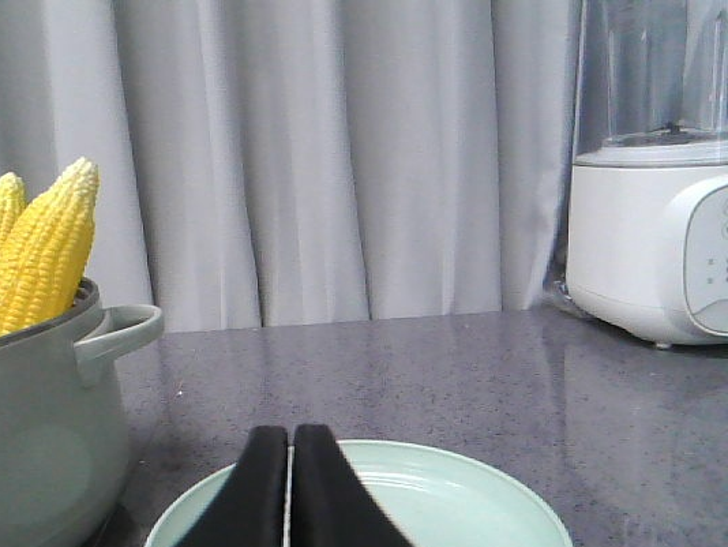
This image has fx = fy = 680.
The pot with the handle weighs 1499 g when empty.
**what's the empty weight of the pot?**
1499 g

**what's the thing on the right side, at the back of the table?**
It's a white kitchen appliance with a clear container on top, like a steamer or cooker.

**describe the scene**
A dark speckled tabletop holds a grey-green pot with yellow corn on the left, a pale plate in front and a white appliance at the back right. Light grey curtains hang behind the table. Dark gripper fingers show at the bottom of the frame.

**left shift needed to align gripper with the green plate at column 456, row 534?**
no

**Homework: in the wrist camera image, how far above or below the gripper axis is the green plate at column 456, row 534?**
down 6.5 inches

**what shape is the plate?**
round

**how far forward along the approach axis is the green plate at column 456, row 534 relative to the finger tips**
7.2 inches

